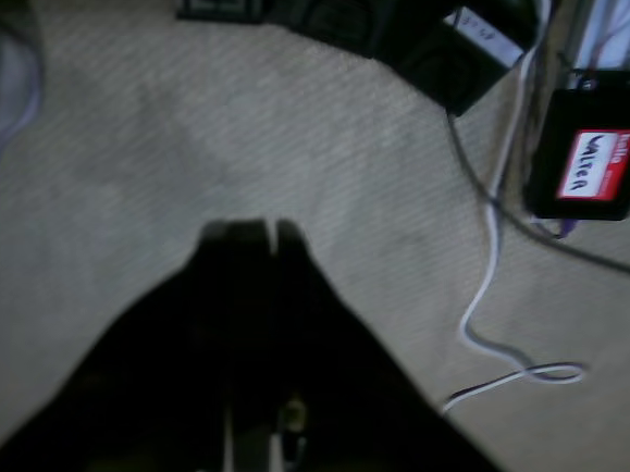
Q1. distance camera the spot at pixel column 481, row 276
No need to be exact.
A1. approximately 366 mm

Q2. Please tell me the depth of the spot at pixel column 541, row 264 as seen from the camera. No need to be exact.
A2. approximately 365 mm

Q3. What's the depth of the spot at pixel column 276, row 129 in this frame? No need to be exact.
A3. approximately 323 mm

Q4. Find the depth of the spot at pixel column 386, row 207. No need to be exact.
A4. approximately 343 mm

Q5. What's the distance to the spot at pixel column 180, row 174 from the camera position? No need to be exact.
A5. approximately 339 mm

